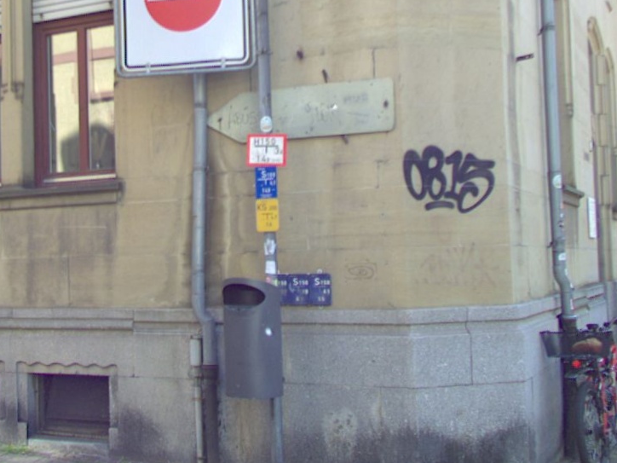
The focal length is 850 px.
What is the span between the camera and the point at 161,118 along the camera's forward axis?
33.8 feet

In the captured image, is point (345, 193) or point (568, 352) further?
point (568, 352)

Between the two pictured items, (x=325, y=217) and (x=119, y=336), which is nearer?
(x=325, y=217)

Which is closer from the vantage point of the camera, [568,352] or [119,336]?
[119,336]

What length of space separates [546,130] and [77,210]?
358 centimetres

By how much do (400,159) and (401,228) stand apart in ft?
1.34

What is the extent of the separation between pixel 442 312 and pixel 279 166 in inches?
51.6

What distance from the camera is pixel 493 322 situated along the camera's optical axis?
5609 mm

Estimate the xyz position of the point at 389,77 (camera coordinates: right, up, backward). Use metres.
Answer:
(0.48, 0.92, -5.46)

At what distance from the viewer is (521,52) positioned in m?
6.07

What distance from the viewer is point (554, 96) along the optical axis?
6932mm

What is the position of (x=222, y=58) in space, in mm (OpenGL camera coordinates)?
(-556, 1081, -5476)

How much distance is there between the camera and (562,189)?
7.45 meters

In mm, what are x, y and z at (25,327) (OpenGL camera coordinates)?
(-2077, -702, -6047)

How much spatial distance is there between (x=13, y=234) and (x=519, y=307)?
353 centimetres

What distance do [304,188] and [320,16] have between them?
42.6 inches

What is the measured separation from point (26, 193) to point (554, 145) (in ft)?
13.1

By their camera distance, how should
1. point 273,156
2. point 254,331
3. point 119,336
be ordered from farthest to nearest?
point 119,336
point 273,156
point 254,331

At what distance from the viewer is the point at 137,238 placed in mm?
5840

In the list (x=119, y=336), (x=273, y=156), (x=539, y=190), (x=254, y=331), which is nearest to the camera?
(x=254, y=331)

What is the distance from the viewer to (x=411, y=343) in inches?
211

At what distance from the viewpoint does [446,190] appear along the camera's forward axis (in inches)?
220

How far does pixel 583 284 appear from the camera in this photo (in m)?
7.01
